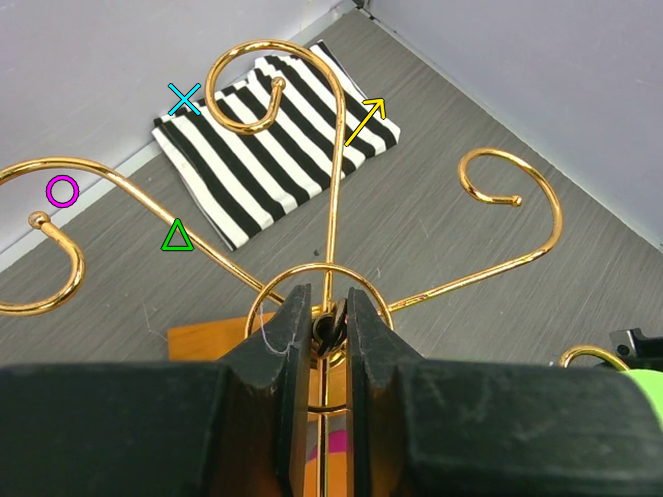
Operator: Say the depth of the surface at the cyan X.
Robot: 53.0cm
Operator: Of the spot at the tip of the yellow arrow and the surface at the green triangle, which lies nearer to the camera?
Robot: The surface at the green triangle
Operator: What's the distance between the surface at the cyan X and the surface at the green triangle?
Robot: 18.6cm
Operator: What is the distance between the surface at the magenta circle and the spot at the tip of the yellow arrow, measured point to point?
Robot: 43.8cm
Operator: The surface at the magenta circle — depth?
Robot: 46.7cm
